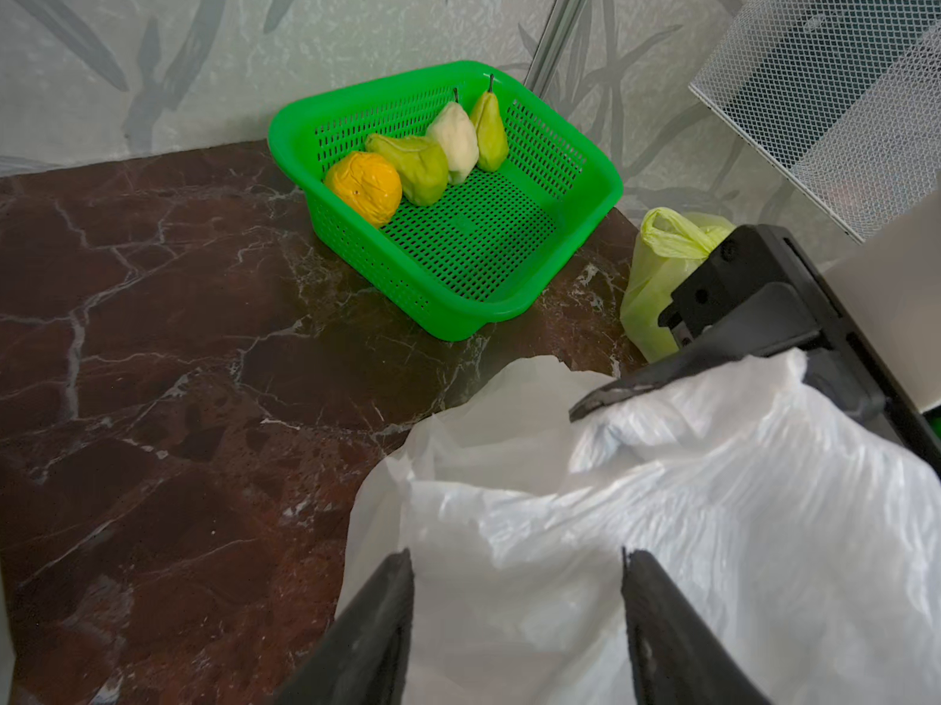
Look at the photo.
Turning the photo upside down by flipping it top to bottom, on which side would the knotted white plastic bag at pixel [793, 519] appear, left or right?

right

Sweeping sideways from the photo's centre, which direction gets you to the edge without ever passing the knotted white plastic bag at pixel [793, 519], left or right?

left

